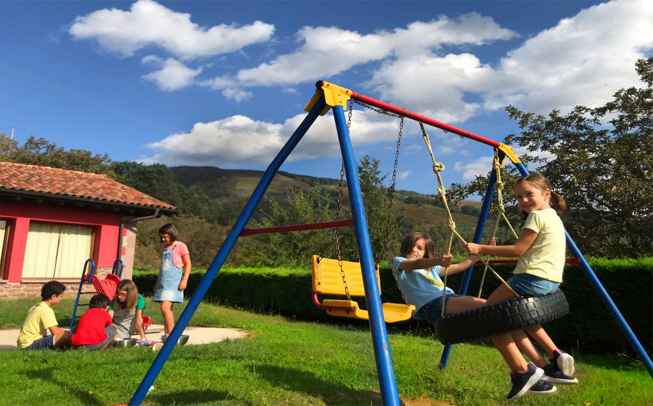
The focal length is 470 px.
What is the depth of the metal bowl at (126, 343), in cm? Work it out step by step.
Opposite edges: (111, 343), (137, 342)
Real size ≈ 29.3 cm
Size in the image = √((137 − 111)² + (343 − 342)²) = 26 px
Depth = focal length × real size / size in the image = 470 × 29.3 / 26 = 529.7 cm
